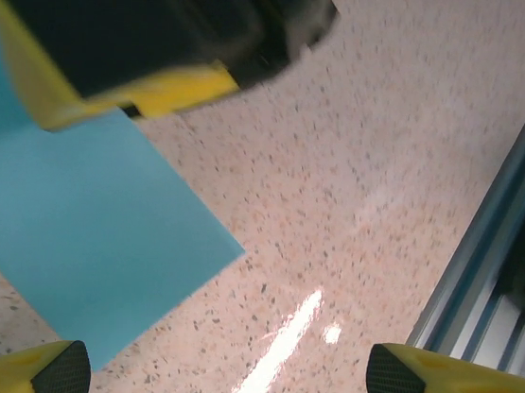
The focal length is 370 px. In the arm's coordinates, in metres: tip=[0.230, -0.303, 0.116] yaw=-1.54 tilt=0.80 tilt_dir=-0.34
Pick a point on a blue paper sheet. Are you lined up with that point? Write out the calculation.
Blue paper sheet: at (78, 212)
Where the gripper would land if it went straight down: (156, 342)
Error right in the picture: about -0.044 m
Error up in the picture: about 0.065 m
Picture right, in the arm's axes = (cos(yaw), sin(yaw)) = (cos(-1.54), sin(-1.54)) = (0.031, -1.000)
Picture up, in the arm's axes = (-sin(yaw), cos(yaw)) = (1.000, 0.031)
Move = error right * picture right + error up * picture up = -0.044 * (0.031, -1.000) + 0.065 * (1.000, 0.031) = (0.064, 0.046) m
New position = tip + move = (0.230, -0.303) + (0.064, 0.046) = (0.294, -0.257) m
Length of the move = sqrt(0.064^2 + 0.046^2) = 0.079 m
Lined up (within 0.02 m)? 0.079 >= 0.02, so no
